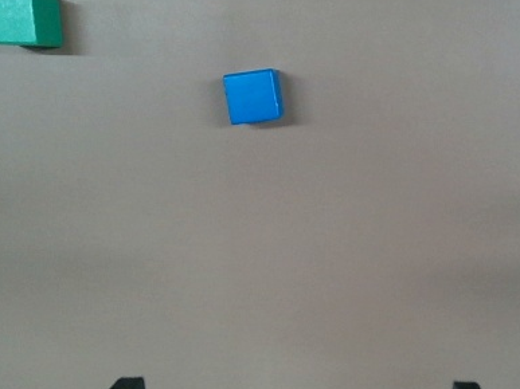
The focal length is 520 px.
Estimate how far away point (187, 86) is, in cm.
55.7
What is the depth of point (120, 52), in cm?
54.9
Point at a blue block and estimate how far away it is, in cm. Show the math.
Position in the image: (253, 98)
Edges: (225, 101), (281, 93)
Size in the image = sqrt((281 - 225)**2 + (101 - 93)**2) = 57 px
Actual size ~ 5.6 cm
Depth = focal length * actual size / size in the image = 520 * 5.6 / 57 = 51.1 cm
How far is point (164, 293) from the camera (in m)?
0.62
